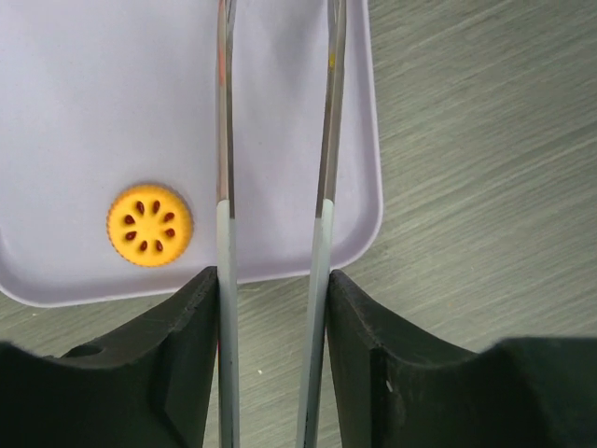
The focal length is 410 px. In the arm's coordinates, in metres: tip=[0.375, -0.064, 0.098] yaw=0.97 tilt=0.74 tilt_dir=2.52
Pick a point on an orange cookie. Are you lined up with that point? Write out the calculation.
Orange cookie: at (148, 221)
Where the gripper would land if it went straight down: (271, 241)
Error right in the picture ≈ -0.066 m
Error up in the picture ≈ 0.013 m
Picture right, in the arm's axes = (cos(yaw), sin(yaw)) = (cos(0.97), sin(0.97)) = (0.565, 0.825)
Picture up, in the arm's axes = (-sin(yaw), cos(yaw)) = (-0.825, 0.565)
Move = error right × picture right + error up × picture up = -0.066 × (0.565, 0.825) + 0.013 × (-0.825, 0.565) = (-0.048, -0.047) m
Target = tip + move = (0.375, -0.064) + (-0.048, -0.047) = (0.327, -0.111) m
Distance to move = √((-0.048)² + (-0.047)²) = 0.067 m
Lined up (within 0.02 m)? 0.067 ≥ 0.02, so no
